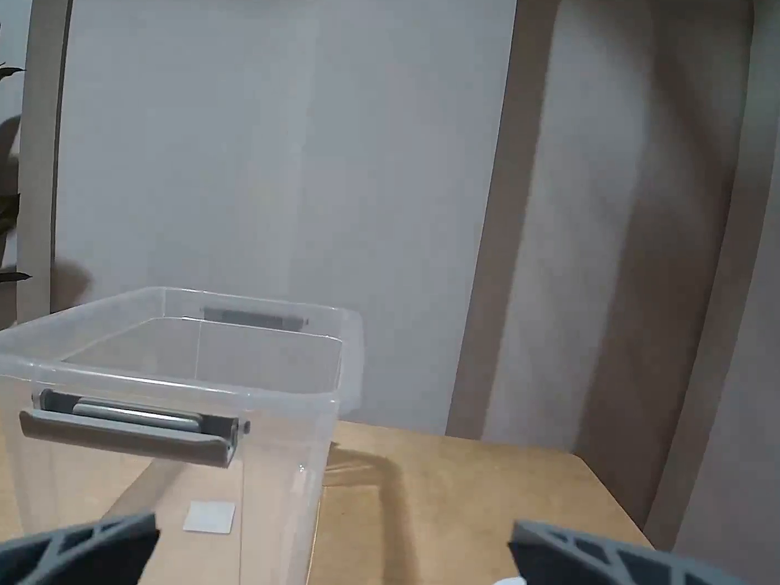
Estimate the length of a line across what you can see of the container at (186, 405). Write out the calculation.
Real span: about 16.5 cm
Edge pixels: (5, 437), (322, 476)
Apparent span = sqrt((322 - 5)^2 + (476 - 437)^2) = 319 px
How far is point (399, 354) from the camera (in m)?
1.509
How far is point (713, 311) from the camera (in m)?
1.577
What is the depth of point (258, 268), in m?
1.650
